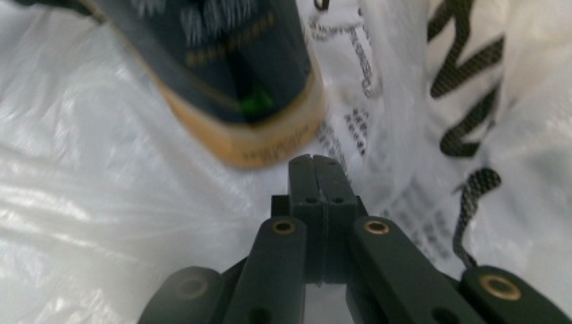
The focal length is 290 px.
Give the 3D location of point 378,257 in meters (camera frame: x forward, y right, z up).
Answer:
(0.064, 0.020, -0.021)

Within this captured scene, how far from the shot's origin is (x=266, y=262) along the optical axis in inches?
2.46

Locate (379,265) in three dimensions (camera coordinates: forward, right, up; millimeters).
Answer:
(61, 20, -22)

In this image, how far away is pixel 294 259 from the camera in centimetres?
6.4

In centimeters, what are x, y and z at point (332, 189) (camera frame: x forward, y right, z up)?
(9.5, 1.5, -0.9)

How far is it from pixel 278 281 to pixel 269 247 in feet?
0.035

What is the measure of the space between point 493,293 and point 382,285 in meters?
0.021

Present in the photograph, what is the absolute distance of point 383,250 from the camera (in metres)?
0.066

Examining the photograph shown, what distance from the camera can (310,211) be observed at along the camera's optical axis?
3.46 inches

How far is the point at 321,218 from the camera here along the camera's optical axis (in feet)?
0.290

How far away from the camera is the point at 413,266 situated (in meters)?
0.060

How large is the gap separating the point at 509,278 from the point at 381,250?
24 mm

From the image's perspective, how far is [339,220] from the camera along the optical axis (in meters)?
0.087

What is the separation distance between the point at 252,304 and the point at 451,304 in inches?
1.36

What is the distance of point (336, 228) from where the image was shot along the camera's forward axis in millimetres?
87

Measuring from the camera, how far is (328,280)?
8.6 cm

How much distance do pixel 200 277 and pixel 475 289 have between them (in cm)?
5.4
